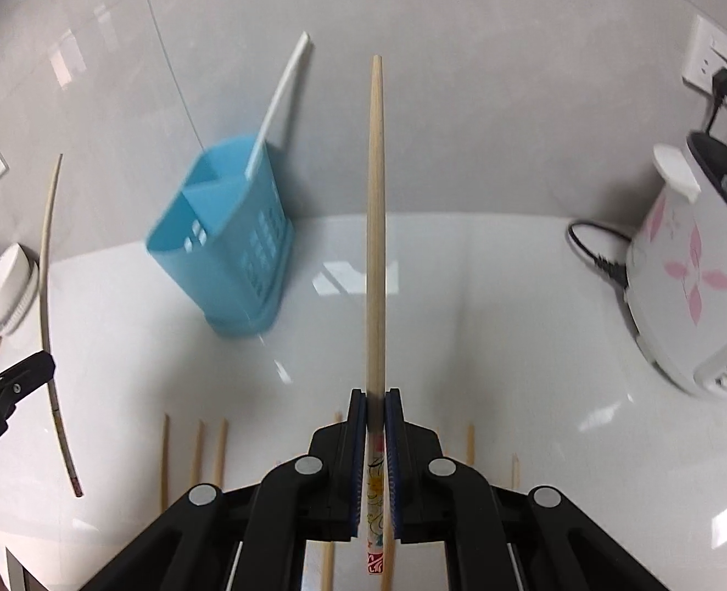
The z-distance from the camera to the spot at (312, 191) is 14.2 inches.
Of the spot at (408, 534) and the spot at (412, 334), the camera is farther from the spot at (412, 334).
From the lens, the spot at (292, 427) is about 10.4 inches away.
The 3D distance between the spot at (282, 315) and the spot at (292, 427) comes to 4.4 inches.
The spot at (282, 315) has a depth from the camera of 12.9 inches.
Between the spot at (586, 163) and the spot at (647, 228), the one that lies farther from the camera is the spot at (586, 163).
